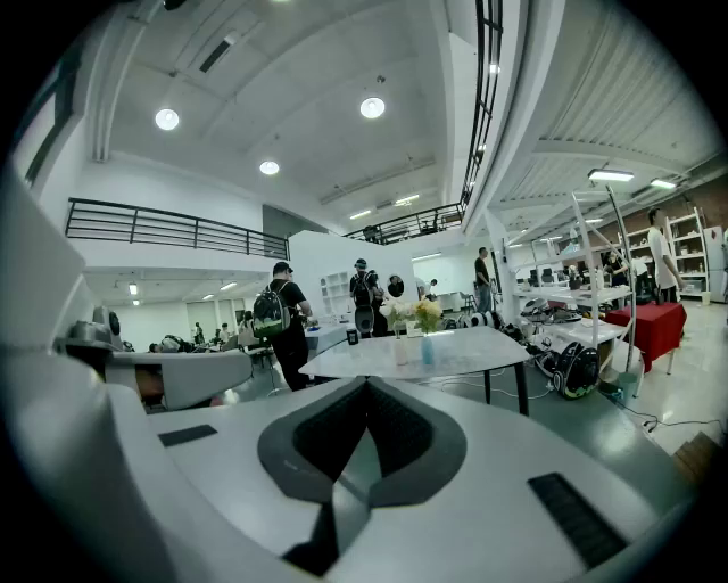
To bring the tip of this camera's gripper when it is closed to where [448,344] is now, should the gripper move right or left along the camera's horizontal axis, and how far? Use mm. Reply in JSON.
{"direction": "right", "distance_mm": 475}

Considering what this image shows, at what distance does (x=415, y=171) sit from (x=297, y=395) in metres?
7.14

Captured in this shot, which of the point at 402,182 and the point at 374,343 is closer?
the point at 374,343

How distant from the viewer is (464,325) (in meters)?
3.02

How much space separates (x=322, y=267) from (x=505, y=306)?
4.50 m

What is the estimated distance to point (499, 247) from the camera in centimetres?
265.5

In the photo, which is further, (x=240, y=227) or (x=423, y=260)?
(x=423, y=260)

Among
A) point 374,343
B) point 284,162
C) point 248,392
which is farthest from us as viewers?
point 284,162

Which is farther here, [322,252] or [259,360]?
[322,252]

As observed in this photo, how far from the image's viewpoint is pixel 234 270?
12.445ft

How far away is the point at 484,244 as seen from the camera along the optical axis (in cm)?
491.7

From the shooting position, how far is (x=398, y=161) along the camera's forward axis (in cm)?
493.5

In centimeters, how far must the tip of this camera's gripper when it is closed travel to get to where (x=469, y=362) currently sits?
72.8

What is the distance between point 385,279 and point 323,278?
1.74m

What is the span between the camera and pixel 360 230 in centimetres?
603.3

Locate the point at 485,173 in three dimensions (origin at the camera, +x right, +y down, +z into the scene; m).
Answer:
(1.864, -1.916, 2.096)

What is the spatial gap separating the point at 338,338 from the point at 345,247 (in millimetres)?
3221

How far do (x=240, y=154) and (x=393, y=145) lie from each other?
4.25 metres

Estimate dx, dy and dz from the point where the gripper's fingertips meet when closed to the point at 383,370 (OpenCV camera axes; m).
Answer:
(0.079, 0.302, 0.645)

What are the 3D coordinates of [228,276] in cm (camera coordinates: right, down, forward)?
(-382.0, -47.9, 391.3)

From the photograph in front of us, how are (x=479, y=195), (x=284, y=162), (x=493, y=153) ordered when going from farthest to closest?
(x=284, y=162) → (x=479, y=195) → (x=493, y=153)

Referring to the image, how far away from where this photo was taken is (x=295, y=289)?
5.545 feet

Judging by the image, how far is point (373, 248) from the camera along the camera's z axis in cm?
459.3

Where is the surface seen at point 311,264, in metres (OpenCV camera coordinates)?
(-1.678, -0.849, 4.865)

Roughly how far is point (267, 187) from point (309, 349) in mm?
5476

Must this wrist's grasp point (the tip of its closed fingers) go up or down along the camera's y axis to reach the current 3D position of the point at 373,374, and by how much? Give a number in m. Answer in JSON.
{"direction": "down", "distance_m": 0.307}

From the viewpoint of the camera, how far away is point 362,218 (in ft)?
22.07
